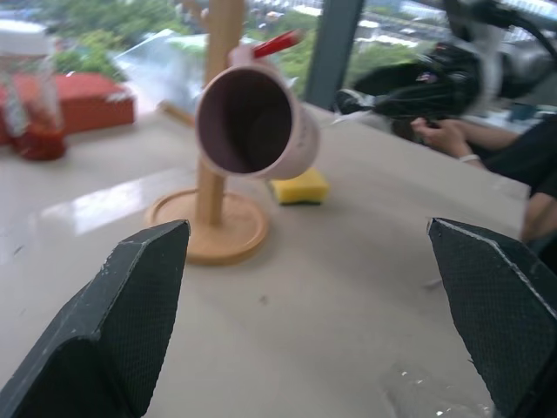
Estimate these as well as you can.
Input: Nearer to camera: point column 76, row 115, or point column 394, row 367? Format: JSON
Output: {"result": "point column 394, row 367"}
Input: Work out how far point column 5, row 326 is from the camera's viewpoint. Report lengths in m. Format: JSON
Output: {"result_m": 0.218}
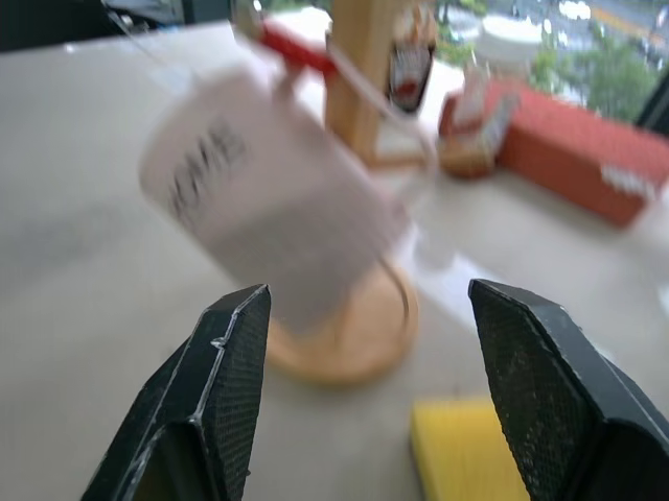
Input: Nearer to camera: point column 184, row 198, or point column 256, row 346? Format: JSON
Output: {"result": "point column 256, row 346"}
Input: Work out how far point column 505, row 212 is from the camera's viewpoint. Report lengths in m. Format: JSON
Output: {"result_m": 0.372}
